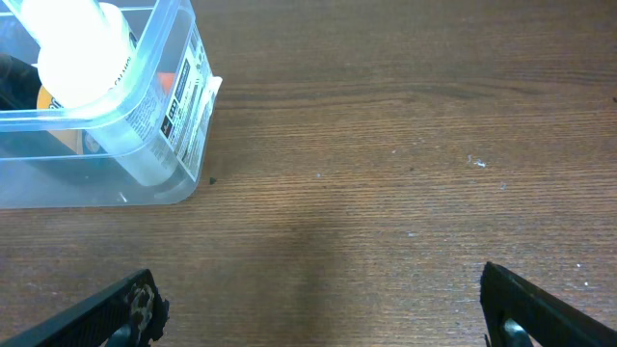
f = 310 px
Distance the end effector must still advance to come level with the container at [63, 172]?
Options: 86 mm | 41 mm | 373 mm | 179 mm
86 mm
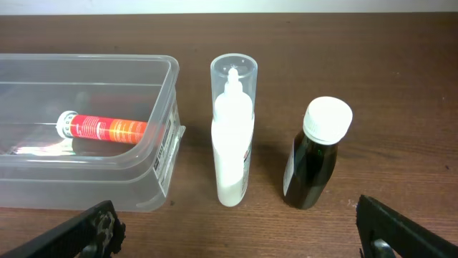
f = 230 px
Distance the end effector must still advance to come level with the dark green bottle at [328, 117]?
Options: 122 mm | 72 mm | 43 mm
72 mm
